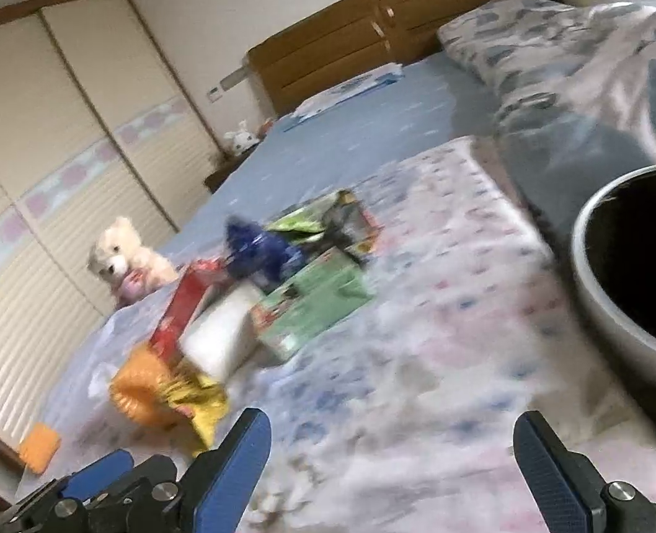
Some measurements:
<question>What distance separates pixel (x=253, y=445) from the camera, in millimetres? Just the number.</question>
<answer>98</answer>
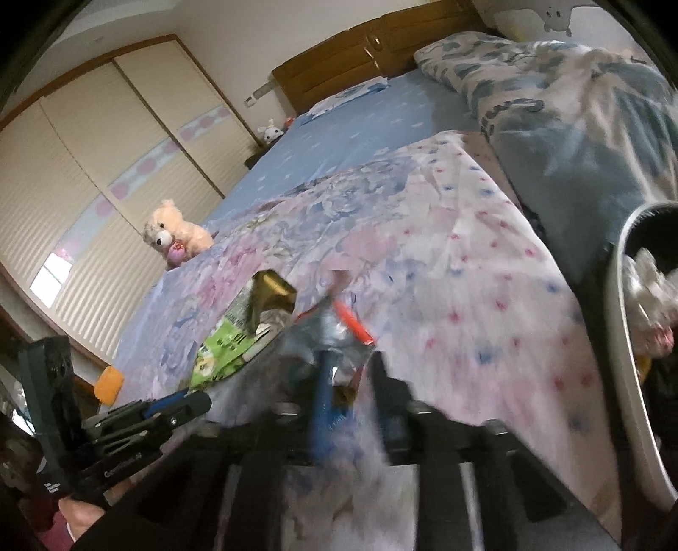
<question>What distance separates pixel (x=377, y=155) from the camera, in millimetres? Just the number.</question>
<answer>556</answer>
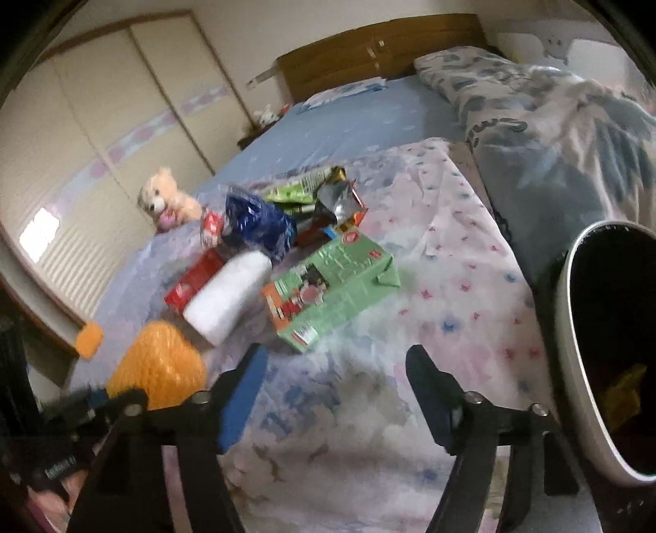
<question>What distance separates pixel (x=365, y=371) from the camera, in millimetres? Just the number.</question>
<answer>140</answer>
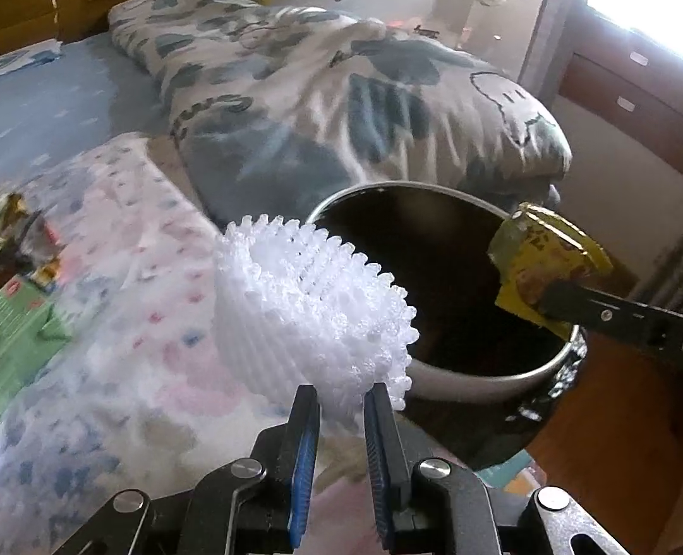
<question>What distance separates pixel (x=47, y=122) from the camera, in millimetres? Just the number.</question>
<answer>628</answer>
